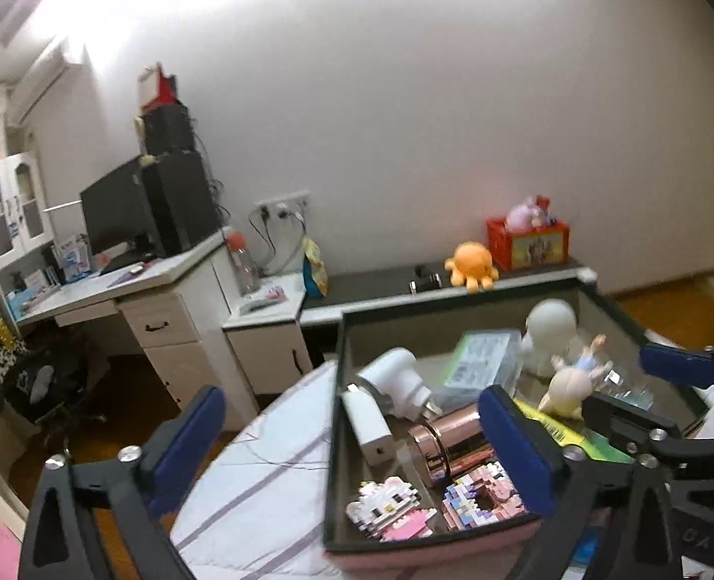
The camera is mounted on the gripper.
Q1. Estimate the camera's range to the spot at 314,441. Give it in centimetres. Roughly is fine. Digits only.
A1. 24

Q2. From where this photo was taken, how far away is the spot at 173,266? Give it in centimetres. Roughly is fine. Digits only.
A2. 85

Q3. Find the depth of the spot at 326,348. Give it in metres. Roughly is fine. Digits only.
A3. 1.12

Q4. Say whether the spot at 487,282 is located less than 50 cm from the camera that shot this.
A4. No.

